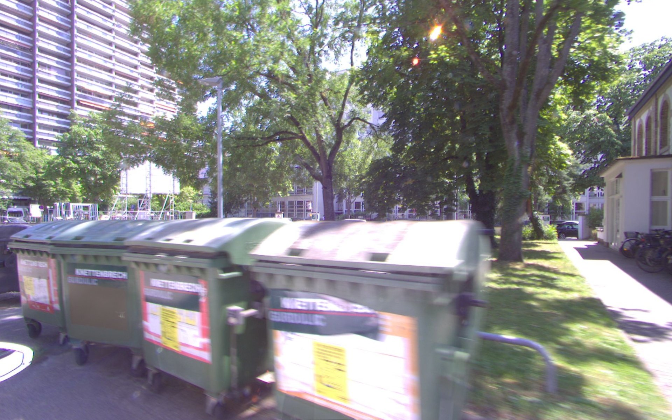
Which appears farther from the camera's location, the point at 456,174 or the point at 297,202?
the point at 297,202

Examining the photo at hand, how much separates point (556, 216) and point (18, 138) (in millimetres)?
69461

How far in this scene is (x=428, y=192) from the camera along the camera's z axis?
15.9m

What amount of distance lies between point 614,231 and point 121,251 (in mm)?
21395

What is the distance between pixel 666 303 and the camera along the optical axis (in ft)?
21.2

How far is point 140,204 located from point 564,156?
50791mm

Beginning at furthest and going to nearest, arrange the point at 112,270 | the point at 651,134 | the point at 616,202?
the point at 651,134, the point at 616,202, the point at 112,270

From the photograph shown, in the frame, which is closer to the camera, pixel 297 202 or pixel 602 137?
pixel 602 137

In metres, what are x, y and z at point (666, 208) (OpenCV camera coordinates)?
(15.06, -0.37, 15.67)

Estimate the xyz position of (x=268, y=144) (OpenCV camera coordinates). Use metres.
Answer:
(-3.22, -3.31, 16.44)

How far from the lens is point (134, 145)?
34.8 feet

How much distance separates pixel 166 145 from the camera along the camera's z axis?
1276 centimetres

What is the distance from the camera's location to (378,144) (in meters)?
21.5

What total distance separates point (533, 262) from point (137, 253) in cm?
1037

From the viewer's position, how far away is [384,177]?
17.4 m

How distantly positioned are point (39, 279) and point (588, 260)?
15501 millimetres

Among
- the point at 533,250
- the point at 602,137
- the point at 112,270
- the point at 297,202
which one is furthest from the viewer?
the point at 297,202

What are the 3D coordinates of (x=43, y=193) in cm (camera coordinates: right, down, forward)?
(-4369, -331, 5119)

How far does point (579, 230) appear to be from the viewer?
27.3m

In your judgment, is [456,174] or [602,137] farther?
[602,137]

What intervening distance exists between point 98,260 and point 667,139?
22631 millimetres

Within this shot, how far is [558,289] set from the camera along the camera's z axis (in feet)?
21.9

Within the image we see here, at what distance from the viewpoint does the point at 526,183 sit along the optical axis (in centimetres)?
943
